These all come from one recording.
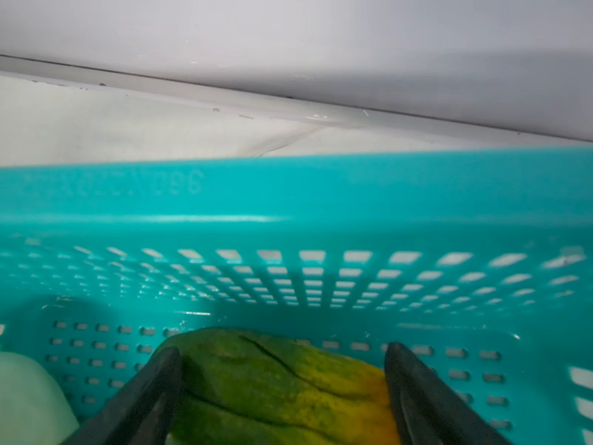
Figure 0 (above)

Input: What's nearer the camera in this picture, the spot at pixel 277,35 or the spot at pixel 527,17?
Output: The spot at pixel 527,17.
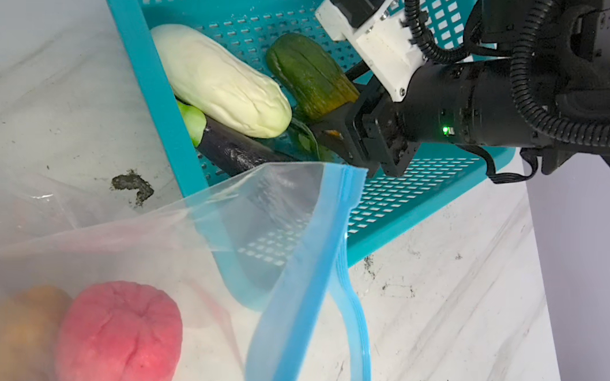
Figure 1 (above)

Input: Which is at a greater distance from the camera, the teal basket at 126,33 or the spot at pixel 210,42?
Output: The spot at pixel 210,42.
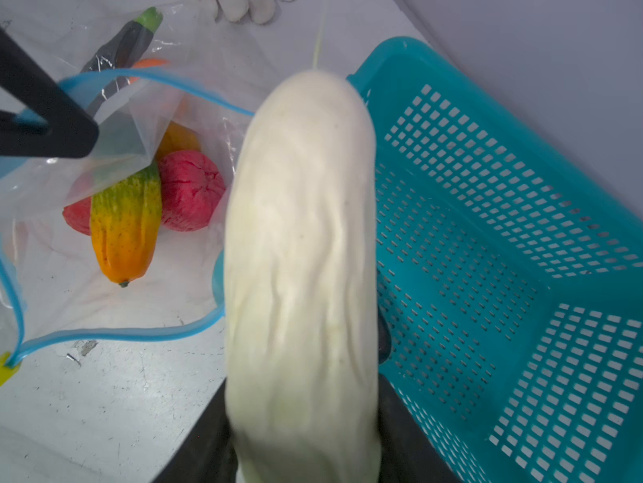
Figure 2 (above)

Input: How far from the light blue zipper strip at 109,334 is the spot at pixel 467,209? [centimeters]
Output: 40.9cm.
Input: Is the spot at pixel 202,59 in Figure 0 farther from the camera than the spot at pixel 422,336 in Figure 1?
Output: No.
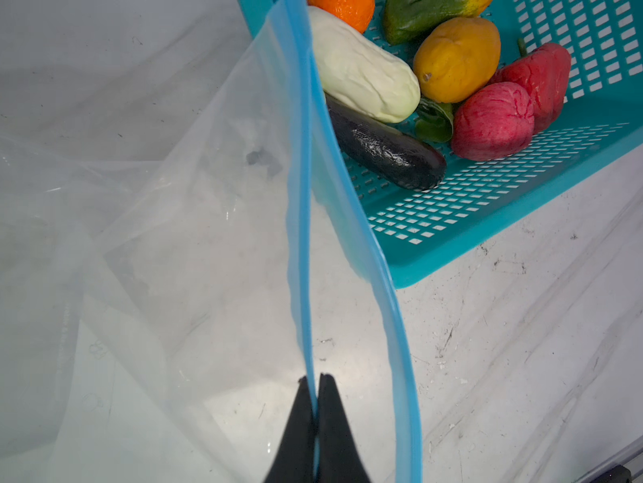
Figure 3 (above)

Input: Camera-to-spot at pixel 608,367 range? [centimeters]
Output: 38.5cm.
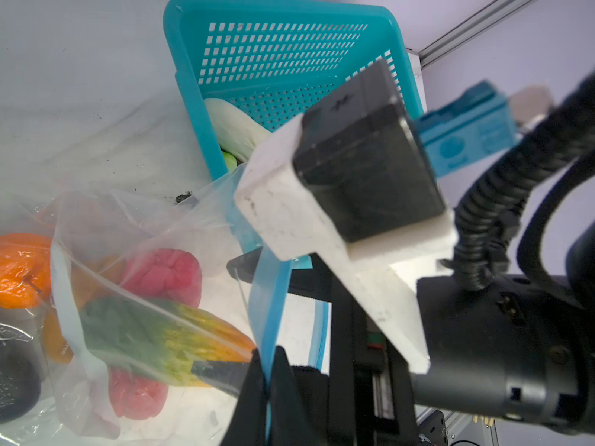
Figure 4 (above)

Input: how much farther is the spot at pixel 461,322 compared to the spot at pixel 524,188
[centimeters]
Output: 3.2cm.
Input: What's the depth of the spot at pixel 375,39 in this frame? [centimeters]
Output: 39.9cm.
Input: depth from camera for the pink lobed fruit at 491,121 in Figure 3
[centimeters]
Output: 24.2cm.
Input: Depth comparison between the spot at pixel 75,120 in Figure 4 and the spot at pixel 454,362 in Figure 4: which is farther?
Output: The spot at pixel 75,120 in Figure 4.
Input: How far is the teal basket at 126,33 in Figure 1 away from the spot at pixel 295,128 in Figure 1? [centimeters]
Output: 18.2cm.
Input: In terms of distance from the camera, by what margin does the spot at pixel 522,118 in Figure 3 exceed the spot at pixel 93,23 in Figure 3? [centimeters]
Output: 4.9cm.
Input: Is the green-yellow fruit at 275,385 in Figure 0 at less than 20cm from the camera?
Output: Yes.
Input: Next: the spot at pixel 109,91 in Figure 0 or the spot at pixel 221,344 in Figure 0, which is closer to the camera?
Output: The spot at pixel 221,344 in Figure 0.
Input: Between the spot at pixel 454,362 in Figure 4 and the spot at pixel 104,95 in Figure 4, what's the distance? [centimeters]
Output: 35.3cm.
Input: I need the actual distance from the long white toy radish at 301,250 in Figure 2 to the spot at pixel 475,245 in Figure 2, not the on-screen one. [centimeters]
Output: 33.2cm.
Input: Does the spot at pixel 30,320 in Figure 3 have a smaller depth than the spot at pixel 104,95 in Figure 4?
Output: Yes.
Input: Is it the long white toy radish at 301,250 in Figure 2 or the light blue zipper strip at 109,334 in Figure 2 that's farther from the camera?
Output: The light blue zipper strip.
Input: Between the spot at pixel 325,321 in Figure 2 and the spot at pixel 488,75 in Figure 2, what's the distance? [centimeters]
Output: 41.4cm.
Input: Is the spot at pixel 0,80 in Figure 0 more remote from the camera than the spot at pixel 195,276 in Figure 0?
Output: Yes.
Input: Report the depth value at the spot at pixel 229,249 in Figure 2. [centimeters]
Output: 7.0cm.
